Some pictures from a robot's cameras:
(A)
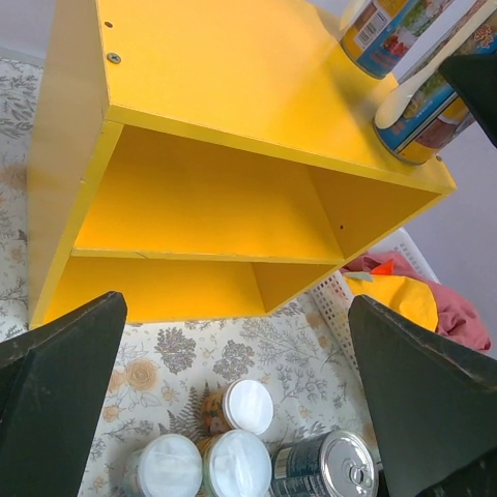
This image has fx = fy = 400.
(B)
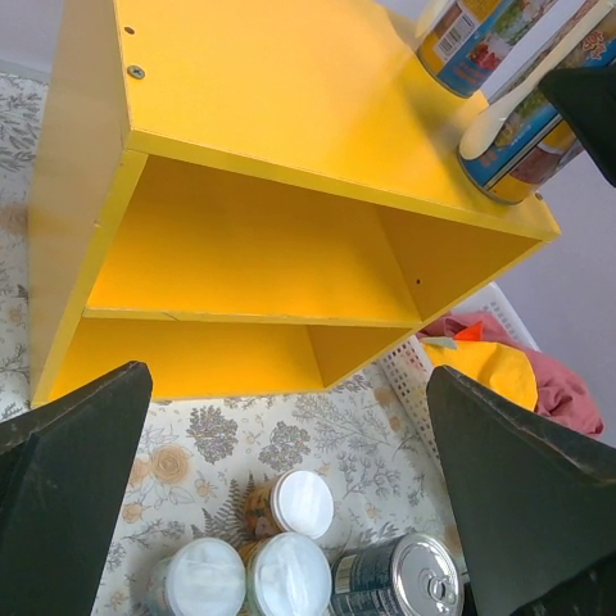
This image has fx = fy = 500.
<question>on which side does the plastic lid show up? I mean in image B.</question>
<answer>Left.</answer>
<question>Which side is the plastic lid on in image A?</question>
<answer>Left.</answer>
